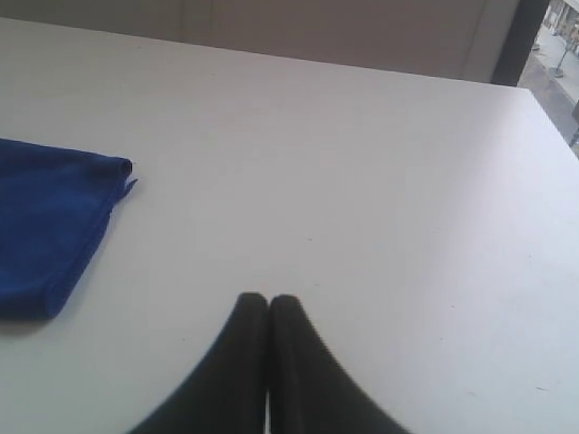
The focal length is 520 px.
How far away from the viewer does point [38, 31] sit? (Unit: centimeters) 67.2 centimeters
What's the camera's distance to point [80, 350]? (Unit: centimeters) 29.2 centimeters
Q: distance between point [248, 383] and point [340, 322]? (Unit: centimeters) 25.8 centimeters
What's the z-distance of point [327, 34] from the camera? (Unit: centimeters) 79.1 centimeters
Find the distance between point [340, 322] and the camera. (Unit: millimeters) 334 millimeters
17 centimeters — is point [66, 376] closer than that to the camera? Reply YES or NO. NO
